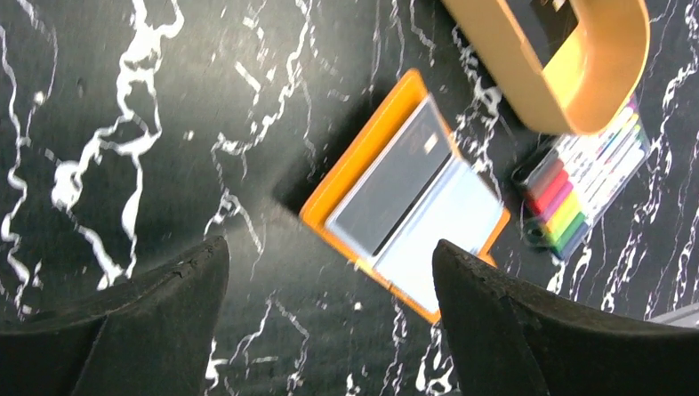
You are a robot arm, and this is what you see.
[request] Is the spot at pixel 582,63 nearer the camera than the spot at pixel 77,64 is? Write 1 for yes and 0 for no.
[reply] 0
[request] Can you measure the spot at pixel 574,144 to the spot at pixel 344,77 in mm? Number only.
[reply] 205
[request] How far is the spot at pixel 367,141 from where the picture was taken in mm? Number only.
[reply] 208
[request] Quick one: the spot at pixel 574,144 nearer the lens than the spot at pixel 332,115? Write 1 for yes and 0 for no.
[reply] 0
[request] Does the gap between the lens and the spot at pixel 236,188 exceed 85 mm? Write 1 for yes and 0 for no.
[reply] 1
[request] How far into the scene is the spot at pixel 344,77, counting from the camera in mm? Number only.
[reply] 219
